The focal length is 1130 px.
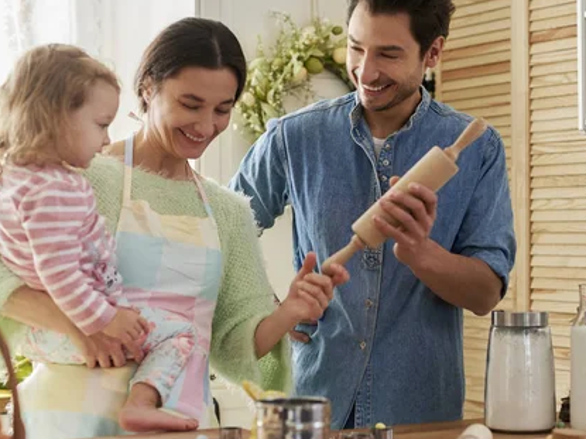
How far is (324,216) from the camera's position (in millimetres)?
2405

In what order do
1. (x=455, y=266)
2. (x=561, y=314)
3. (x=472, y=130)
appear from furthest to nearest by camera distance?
(x=561, y=314) → (x=455, y=266) → (x=472, y=130)

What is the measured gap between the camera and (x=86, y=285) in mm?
1818

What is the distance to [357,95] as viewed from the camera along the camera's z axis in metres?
2.40

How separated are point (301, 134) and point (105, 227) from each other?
0.67 meters

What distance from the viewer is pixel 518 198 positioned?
436 cm

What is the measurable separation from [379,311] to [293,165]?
0.38 meters

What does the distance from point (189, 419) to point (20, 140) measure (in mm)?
532

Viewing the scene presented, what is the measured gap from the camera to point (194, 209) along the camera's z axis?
203 centimetres

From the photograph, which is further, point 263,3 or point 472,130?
point 263,3

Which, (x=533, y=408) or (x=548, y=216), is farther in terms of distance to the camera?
(x=548, y=216)

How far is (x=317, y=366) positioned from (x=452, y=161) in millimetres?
751

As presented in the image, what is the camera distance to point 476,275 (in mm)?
2227

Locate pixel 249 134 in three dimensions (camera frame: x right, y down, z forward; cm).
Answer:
(-17, -33, 436)

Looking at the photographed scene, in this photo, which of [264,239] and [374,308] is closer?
[374,308]

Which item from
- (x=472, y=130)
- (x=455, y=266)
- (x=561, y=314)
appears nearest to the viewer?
(x=472, y=130)

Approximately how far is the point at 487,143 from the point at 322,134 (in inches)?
14.0

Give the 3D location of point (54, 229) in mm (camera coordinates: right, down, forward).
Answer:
(-381, 16, 1811)

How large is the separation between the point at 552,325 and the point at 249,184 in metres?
2.00

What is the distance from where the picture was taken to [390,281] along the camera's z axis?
91.8 inches

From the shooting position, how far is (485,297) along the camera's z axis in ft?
7.41

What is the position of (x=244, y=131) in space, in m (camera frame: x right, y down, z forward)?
(-0.18, -0.34, 4.35)

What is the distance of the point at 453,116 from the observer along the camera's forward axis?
2.43 meters
